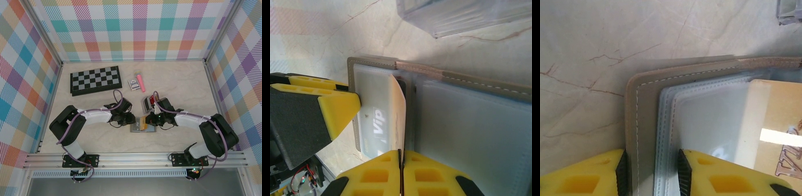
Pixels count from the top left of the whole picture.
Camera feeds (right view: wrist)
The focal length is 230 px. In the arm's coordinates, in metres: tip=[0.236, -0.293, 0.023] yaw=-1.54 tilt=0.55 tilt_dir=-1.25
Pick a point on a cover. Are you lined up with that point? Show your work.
Cover: pixel (644, 127)
Where the gripper would land: (654, 161)
Error right in the picture ≈ -0.005 m
Error up in the picture ≈ 0.018 m
Picture right, in the arm's axes = (cos(yaw), sin(yaw)) = (cos(-1.54), sin(-1.54)) = (0.031, -1.000)
Picture up, in the arm's axes = (-sin(yaw), cos(yaw)) = (1.000, 0.031)
Move = error right × picture right + error up × picture up = -0.005 × (0.031, -1.000) + 0.018 × (1.000, 0.031) = (0.018, 0.006) m
Target = tip + move = (0.236, -0.293) + (0.018, 0.006) = (0.254, -0.287) m
Distance to move = √(0.018² + 0.006²) = 0.019 m
Lined up (within 0.02 m)? 0.019 < 0.02, so yes
